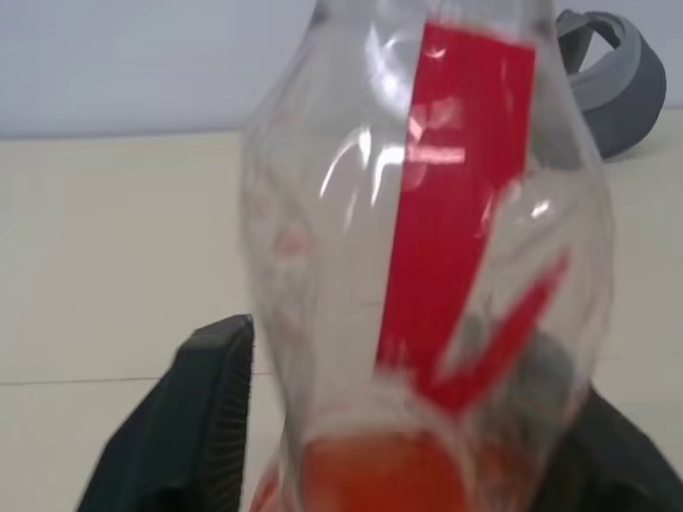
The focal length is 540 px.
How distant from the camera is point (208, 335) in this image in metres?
0.083

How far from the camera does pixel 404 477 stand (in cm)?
7.2

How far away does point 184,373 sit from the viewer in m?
0.072

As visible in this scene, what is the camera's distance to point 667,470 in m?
0.069

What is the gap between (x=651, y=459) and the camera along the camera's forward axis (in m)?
0.070

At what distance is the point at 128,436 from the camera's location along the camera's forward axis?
6.5cm

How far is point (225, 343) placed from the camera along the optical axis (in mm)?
79

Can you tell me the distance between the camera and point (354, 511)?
0.073m

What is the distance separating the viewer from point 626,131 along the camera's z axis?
0.400 meters
